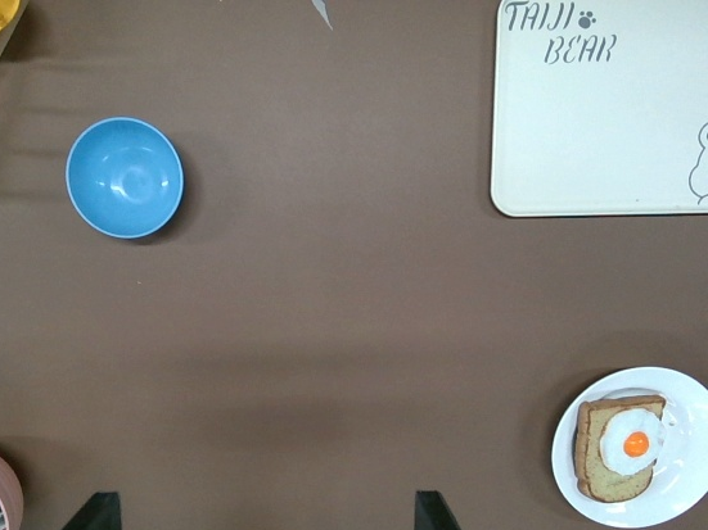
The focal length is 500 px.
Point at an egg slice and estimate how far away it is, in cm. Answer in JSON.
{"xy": [632, 436], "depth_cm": 62.1}
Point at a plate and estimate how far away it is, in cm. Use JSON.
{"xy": [677, 487], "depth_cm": 65.2}
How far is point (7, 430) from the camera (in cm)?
66.8
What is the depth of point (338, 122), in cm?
59.7
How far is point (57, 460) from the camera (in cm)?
67.5
